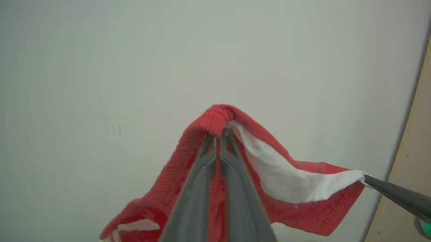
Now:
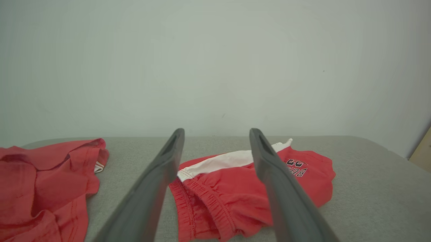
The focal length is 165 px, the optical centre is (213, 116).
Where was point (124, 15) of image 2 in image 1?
[78, 91]
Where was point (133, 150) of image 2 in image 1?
out of view
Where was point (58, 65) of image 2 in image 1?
out of view
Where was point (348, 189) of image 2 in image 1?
out of view
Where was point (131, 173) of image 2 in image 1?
out of view
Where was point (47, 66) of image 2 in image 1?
out of view
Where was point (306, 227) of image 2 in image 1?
on the gripper
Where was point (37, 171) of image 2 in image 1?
out of view
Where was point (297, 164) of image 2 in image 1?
out of view
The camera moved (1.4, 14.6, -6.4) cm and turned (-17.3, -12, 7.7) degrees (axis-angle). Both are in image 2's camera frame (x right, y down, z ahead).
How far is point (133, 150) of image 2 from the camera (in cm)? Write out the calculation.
Match in image 1: out of view, so can't triangulate
Depth ≈ 35.2 cm
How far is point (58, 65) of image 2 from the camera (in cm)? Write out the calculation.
Match in image 1: out of view, so can't triangulate
Depth ≈ 45.2 cm
